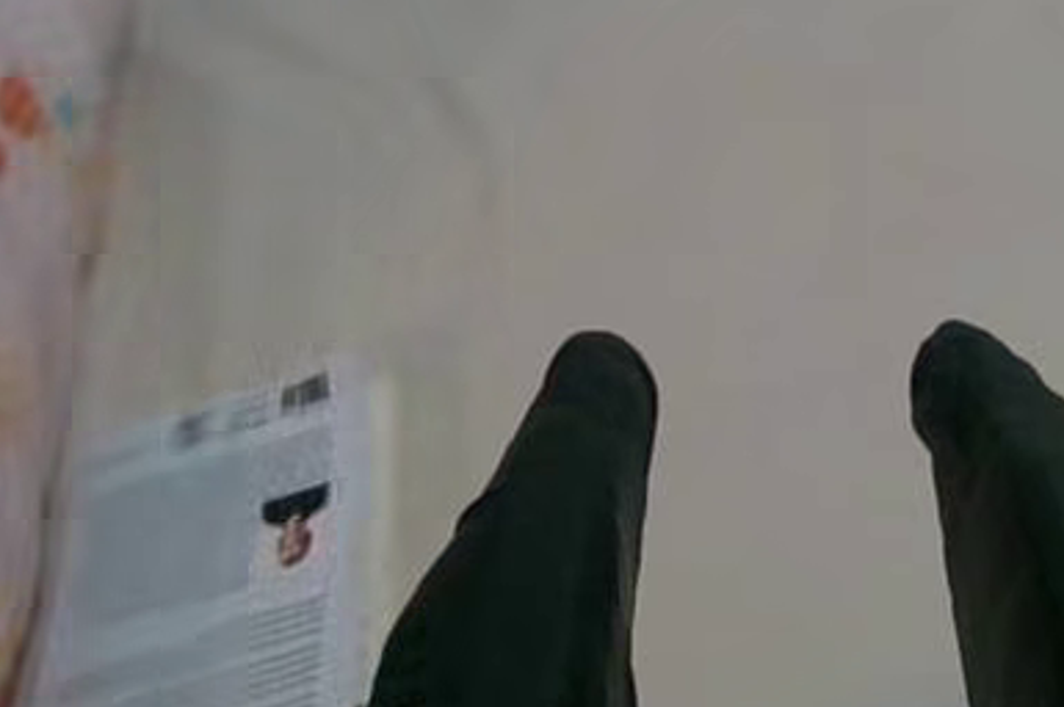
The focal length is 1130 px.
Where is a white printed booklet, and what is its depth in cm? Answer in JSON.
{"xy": [197, 628], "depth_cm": 40.1}
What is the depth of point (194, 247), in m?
0.544
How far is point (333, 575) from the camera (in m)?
0.419
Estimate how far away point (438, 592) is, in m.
0.069
